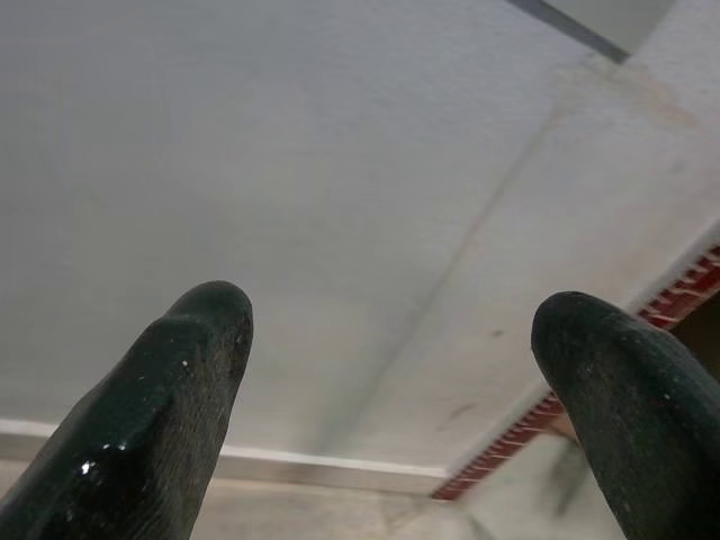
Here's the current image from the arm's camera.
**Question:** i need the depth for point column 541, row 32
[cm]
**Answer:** 40.8 centimetres

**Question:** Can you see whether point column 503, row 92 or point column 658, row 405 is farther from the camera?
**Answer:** point column 503, row 92

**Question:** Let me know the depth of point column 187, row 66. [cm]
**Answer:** 39.4 centimetres

